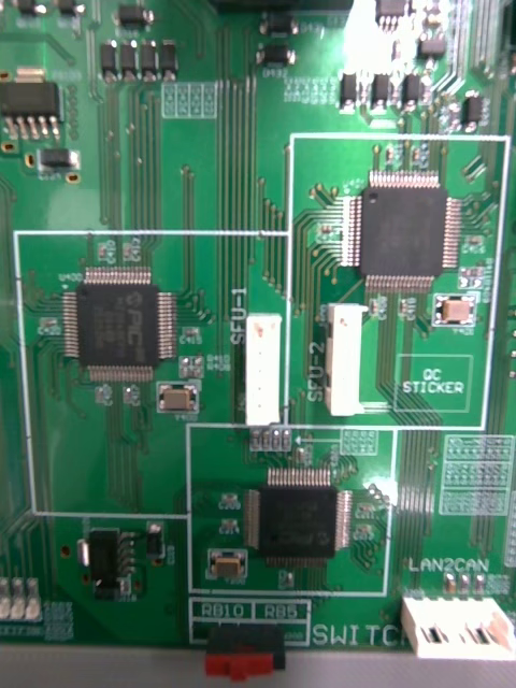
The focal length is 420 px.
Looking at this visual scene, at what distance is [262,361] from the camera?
0.049m

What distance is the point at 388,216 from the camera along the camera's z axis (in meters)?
0.048

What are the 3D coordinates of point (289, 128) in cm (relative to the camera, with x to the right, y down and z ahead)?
(0.4, -2.4, 4.7)

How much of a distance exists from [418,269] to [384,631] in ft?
0.158

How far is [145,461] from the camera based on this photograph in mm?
53

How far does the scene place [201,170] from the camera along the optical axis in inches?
1.89

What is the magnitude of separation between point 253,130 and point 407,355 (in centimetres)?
3.2

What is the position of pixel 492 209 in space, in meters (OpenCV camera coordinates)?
(0.028, -0.016, 0.048)

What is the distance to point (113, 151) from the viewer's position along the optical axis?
4.8 cm

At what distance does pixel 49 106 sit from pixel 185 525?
2.06 inches

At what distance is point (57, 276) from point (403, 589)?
2.34 inches

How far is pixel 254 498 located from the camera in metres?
0.054

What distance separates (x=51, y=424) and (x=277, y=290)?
33mm

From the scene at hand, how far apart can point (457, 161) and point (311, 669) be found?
0.221 ft

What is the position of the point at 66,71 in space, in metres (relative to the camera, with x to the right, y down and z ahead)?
(-0.021, -0.031, 0.047)

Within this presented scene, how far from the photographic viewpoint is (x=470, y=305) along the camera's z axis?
0.163 ft

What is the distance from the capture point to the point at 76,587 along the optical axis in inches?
2.21

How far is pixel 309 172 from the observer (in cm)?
4.8
